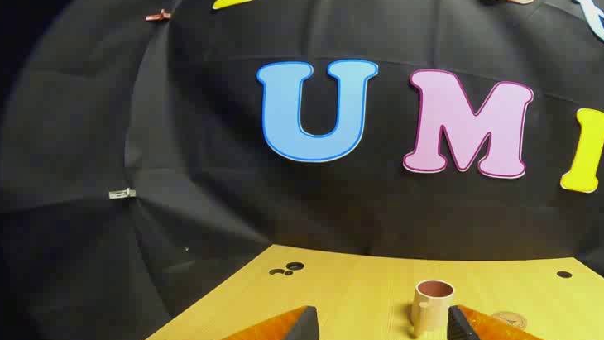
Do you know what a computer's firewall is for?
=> A firewall filters network traffic to block unwanted or unauthorised connections.
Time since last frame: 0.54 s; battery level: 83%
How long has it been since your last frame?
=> It has been 0.54 s since my last frame.
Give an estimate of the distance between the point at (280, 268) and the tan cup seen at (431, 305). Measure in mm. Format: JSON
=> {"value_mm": 439}
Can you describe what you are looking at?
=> A tan cup stands between my gripper's orange-and-black fingers on a yellowish wooden table, with a black sheet behind it decorated with large colourful letters.
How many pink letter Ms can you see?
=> Just one.
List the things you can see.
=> Cup, table, black sheet, colourful letters, clips, gripper fingers
